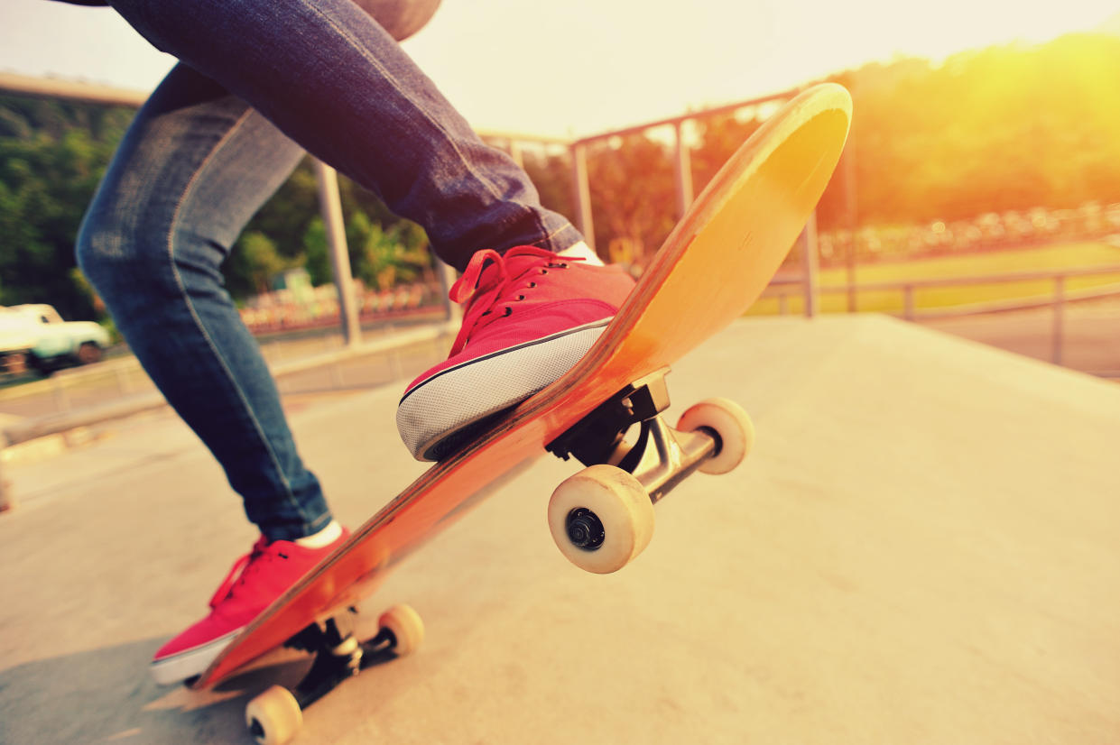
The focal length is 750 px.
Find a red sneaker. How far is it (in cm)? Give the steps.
Pixel: (509, 340)
Edges: (405, 443), (618, 266)
Span in pixels = √((618 − 405)² + (443 − 266)²) = 277 px
Real span ≈ 20.8 cm
Depth = focal length × real span / span in pixels = 750 × 20.8 / 277 = 56.3 cm
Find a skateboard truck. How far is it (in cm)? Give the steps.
Pixel: (636, 469)
Edges: (556, 540), (726, 400)
Span in pixels = √((726 − 556)² + (540 − 400)²) = 220 px
Real span ≈ 17.3 cm
Depth = focal length × real span / span in pixels = 750 × 17.3 / 220 = 59.0 cm
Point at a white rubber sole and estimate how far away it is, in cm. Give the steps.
Pixel: (486, 387)
Edges: (401, 434), (609, 320)
Span in pixels = √((609 − 401)² + (434 − 320)²) = 237 px
Real span ≈ 17.0 cm
Depth = focal length × real span / span in pixels = 750 × 17.0 / 237 = 53.8 cm
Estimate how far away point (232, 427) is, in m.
0.740
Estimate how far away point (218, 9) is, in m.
0.541
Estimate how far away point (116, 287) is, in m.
0.727
